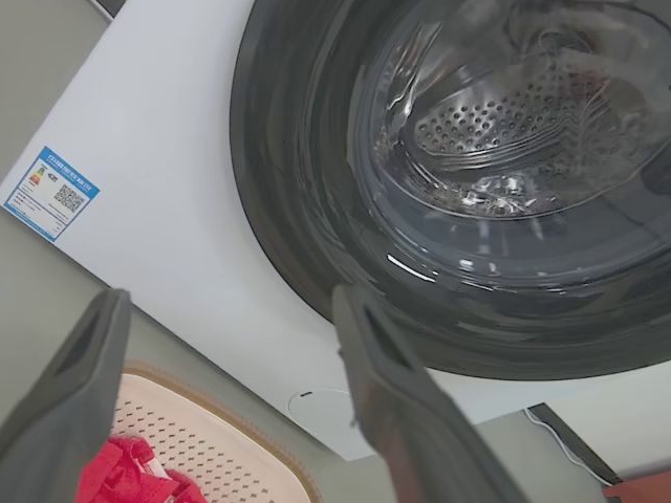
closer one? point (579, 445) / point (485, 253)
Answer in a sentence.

Pretty sure it's point (485, 253).

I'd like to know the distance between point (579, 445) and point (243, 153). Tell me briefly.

Approximately 150.0 cm.

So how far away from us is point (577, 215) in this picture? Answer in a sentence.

It's about 50.5 cm away.

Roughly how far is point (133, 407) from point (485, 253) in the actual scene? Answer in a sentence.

I get 35.9 cm.

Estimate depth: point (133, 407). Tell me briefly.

42.4 cm from the camera.

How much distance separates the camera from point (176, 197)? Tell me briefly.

Looks like 47.3 cm.

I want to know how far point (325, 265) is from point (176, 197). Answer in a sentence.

It comes to 15.4 cm.

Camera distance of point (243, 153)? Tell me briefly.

Looks like 42.2 cm.

